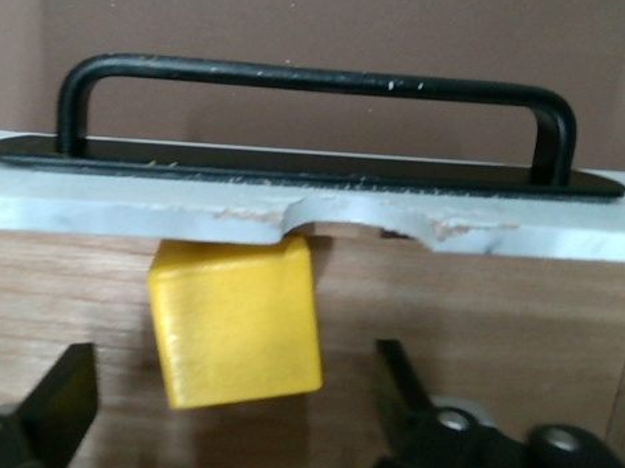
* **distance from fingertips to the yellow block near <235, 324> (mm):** 20
